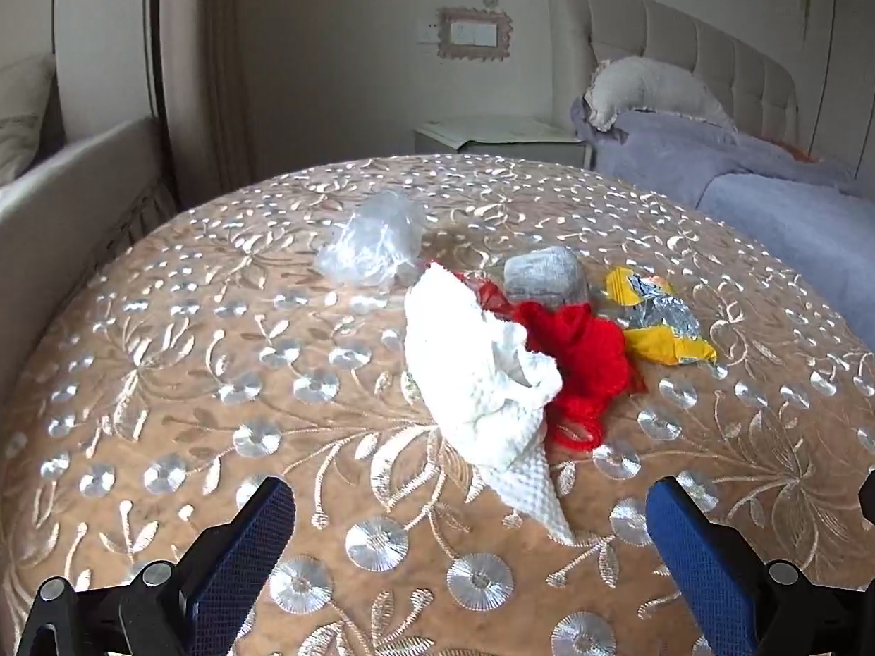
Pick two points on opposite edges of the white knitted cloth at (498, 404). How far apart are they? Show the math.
Physical size: about 5.8 cm
Endpoints: (452, 446), (551, 358)
Size in the image = sqrt((551 - 452)^2 + (446 - 358)^2) = 132 px
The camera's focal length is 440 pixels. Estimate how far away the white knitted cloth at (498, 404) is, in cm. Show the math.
Depth = focal length * physical size / size in the image = 440 * 5.8 / 132 = 19.3 cm
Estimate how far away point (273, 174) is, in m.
1.197
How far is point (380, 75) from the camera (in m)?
1.156
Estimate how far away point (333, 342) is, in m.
0.252
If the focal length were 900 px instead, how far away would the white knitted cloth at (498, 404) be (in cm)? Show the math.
Depth = focal length * physical size / size in the image = 900 * 5.8 / 132 = 39.5 cm
